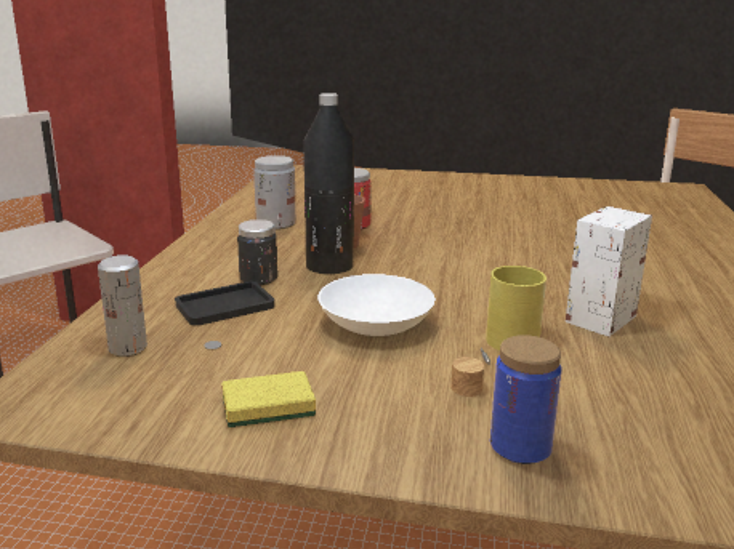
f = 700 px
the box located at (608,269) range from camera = 101.1 cm
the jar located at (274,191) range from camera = 143.1 cm
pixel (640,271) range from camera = 106.5 cm
